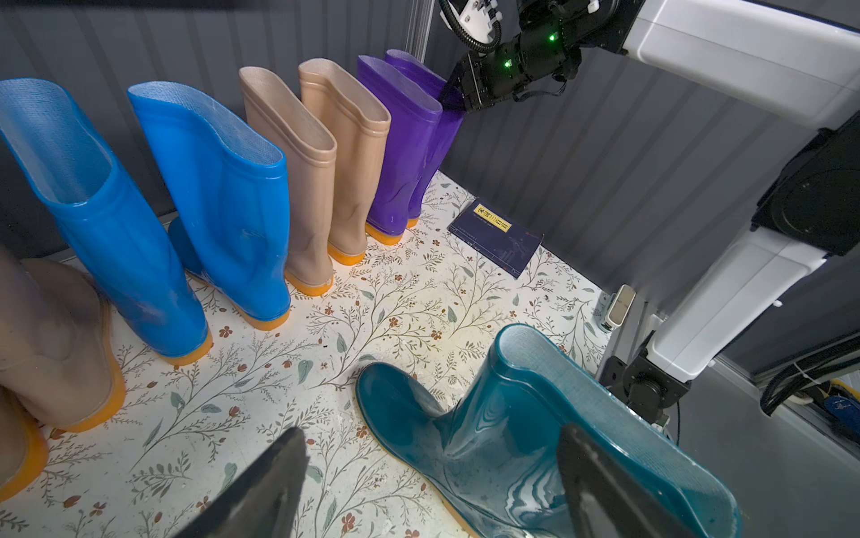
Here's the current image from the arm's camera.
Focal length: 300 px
- delta to the blue boot seen at 222,167 (gripper frame) (mm; positive means right and down and forward): [-191, -40, +225]
- Aim at the glossy purple rubber boot seen at 416,110 image vertical direction: up
- gripper tip distance to the corner beige boot seen at 282,120 (mm): 323
